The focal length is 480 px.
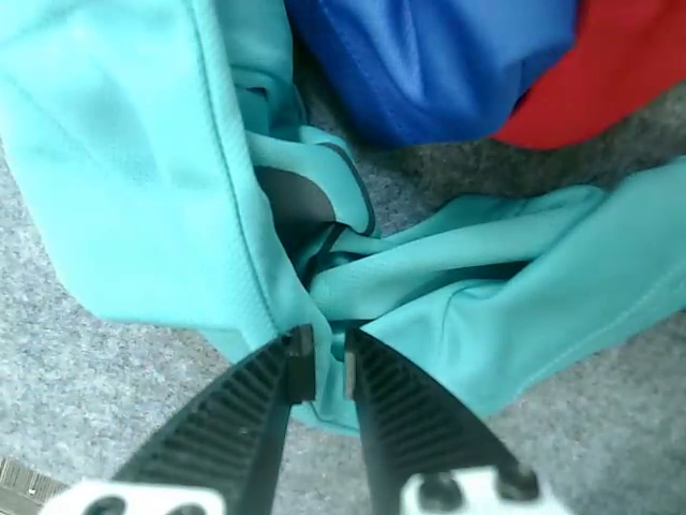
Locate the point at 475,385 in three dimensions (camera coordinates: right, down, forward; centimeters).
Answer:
(4.2, 4.0, 15.3)

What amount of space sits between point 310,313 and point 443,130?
0.062m

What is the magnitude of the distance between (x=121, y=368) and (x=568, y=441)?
0.608 feet

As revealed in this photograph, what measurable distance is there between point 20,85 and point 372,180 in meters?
0.107

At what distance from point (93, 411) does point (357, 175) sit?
6.47 inches

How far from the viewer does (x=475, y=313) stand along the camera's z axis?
144 millimetres

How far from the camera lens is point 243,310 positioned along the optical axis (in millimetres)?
114

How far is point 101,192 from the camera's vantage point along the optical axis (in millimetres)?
127

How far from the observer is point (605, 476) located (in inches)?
7.64

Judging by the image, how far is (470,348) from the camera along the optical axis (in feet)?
0.481

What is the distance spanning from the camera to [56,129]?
0.397 ft

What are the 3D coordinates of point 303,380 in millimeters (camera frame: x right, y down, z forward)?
(-9, 29, 117)

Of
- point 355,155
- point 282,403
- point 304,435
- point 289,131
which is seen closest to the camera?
point 282,403

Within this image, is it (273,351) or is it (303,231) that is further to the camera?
(303,231)

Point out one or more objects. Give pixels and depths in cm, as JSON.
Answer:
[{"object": "crumpled teal synthetic shirt", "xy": [129, 161], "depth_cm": 12.0}, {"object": "rumpled blue shirt", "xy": [429, 53], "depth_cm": 11.3}]

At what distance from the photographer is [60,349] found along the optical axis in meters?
0.206

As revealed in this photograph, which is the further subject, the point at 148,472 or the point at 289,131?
the point at 289,131

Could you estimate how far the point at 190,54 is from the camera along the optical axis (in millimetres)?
93
